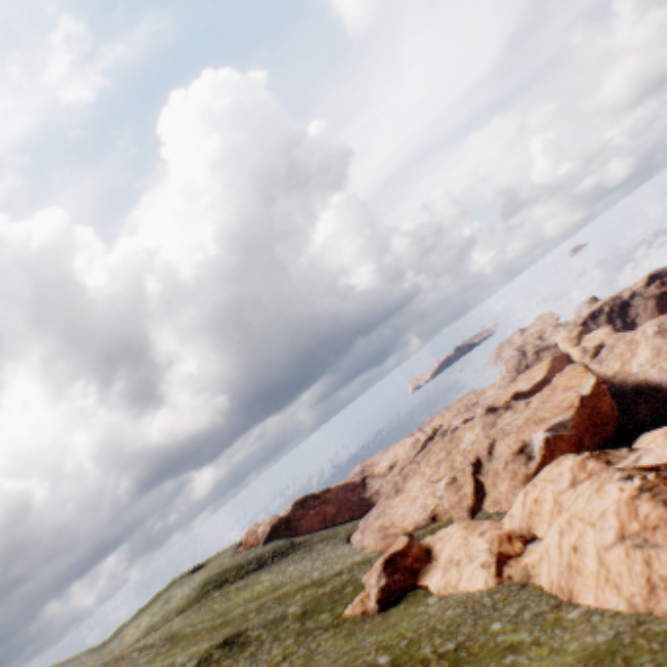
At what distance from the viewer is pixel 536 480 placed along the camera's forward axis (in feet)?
183

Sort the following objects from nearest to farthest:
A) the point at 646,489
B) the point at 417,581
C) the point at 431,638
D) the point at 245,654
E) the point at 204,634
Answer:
the point at 646,489 → the point at 431,638 → the point at 245,654 → the point at 417,581 → the point at 204,634

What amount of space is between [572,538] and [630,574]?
455 centimetres

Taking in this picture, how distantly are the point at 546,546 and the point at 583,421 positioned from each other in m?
36.7

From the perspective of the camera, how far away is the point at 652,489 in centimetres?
3629

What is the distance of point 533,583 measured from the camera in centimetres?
4396

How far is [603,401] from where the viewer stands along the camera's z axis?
8022 centimetres

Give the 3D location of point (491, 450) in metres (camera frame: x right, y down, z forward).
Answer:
(19.41, 14.75, 80.60)

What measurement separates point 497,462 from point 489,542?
1153 inches

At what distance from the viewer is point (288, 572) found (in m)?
79.5

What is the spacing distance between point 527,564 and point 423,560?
16.6 metres

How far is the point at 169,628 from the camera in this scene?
240 ft

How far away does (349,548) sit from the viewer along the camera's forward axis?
266 ft

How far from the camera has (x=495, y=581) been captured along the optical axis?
46.7 metres

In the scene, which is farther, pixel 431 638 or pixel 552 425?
pixel 552 425

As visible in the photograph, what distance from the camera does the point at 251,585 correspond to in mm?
79468

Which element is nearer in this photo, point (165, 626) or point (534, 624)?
point (534, 624)

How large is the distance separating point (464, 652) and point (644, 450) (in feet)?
79.8

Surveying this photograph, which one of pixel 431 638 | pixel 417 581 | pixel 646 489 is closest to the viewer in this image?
pixel 646 489

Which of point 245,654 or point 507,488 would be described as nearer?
point 245,654

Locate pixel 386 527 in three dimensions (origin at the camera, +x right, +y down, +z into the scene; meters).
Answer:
(6.31, 24.78, 81.51)

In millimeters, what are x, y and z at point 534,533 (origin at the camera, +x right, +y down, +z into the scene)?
(15939, 16105, 52341)

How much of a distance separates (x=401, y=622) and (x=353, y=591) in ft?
49.1
